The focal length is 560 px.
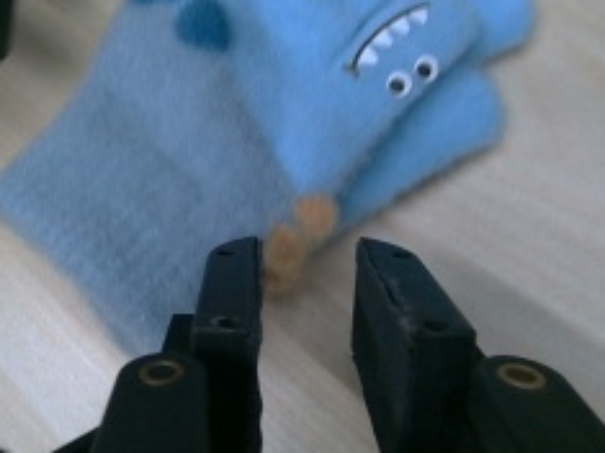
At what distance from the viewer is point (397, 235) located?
0.445 feet

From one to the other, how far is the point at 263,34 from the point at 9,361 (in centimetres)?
10.8

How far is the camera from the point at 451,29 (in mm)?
138

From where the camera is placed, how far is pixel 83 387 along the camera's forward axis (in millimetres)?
136

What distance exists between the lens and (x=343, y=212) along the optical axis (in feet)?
0.43

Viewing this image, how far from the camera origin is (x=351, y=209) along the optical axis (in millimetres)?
132

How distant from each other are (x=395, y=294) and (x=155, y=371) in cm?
3.6

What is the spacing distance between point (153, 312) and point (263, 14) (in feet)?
0.28

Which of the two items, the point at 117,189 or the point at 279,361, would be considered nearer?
the point at 117,189

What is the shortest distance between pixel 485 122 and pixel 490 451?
88 millimetres

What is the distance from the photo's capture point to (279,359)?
0.431 feet

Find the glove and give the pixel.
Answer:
[261,99]

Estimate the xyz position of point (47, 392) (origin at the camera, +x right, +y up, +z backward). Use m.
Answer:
(-0.066, -0.043, -0.137)

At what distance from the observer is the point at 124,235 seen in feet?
0.32

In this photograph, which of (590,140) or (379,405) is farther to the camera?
(590,140)

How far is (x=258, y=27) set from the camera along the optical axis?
14.1 cm

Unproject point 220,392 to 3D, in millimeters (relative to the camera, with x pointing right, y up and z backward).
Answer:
(-10, -21, -69)

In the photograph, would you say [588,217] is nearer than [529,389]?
No
